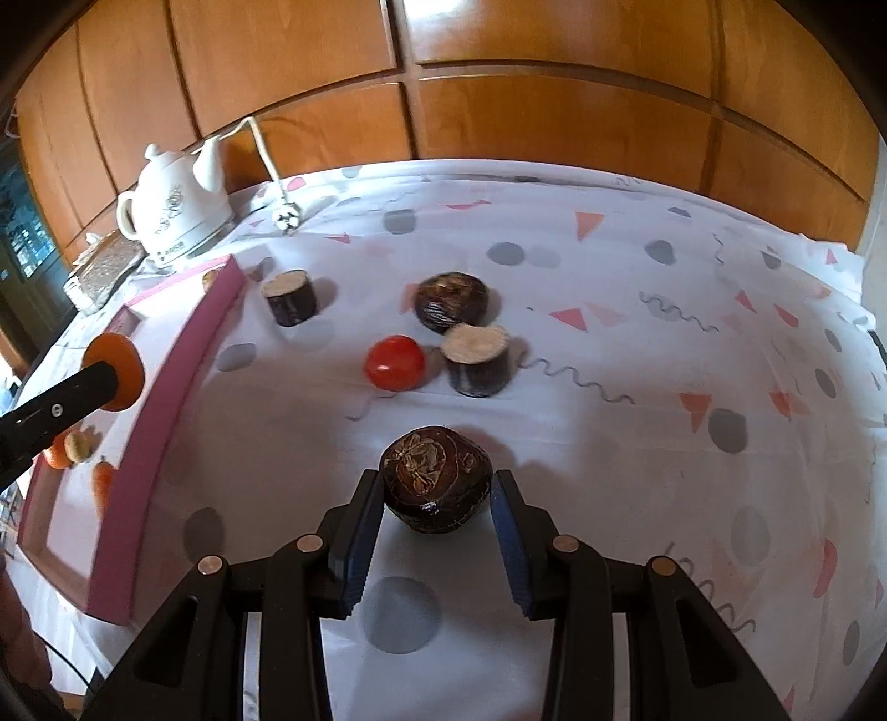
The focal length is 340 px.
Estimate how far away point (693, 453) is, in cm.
13.3
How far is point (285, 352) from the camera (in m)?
0.201
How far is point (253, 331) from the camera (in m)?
0.219
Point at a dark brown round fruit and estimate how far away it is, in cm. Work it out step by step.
Position in the image: (436, 474)
Opposite edges: (393, 443), (474, 512)
Apparent size = √((474 − 393)² + (512 − 443)²) = 106 px
Actual size ≈ 4.0 cm
Depth = focal length × actual size / apparent size = 340 × 4.0 / 106 = 12.8 cm
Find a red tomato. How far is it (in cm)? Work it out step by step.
Position in the image: (395, 361)
Opposite edges: (364, 363), (424, 363)
Apparent size = 424 − 364 = 60 px
Actual size ≈ 3.0 cm
Depth = focal length × actual size / apparent size = 340 × 3.0 / 60 = 17.0 cm
